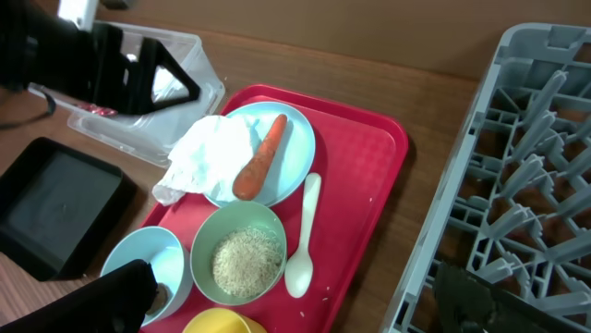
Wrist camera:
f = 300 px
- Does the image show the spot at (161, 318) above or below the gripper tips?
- Below
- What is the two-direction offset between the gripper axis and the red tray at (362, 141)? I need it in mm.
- Right: 97 mm and down: 74 mm
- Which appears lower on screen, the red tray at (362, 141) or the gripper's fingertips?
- The gripper's fingertips
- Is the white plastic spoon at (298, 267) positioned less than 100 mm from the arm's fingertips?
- No
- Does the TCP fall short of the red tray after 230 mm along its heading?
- Yes
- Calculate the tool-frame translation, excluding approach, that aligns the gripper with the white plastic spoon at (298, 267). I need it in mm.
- Right: 6 mm and down: 189 mm
